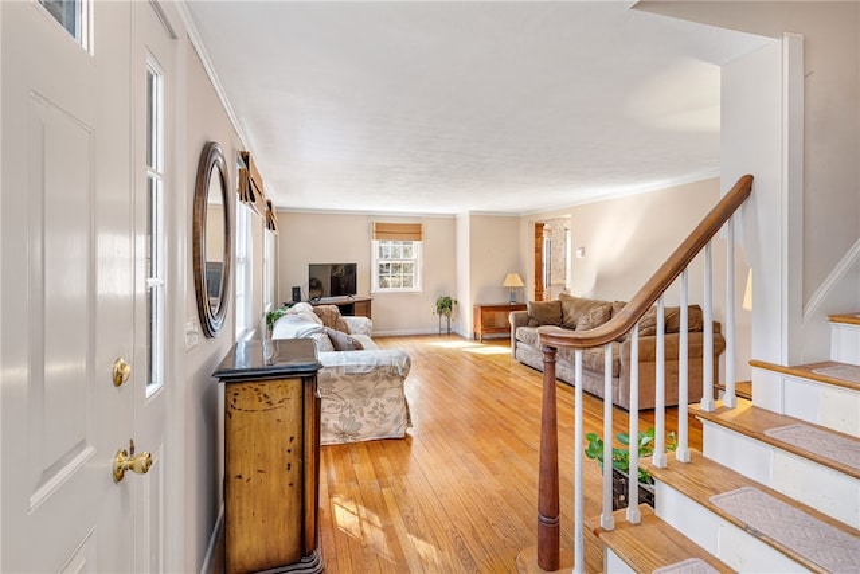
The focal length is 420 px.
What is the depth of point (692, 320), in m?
4.18
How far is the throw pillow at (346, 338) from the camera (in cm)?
370.7
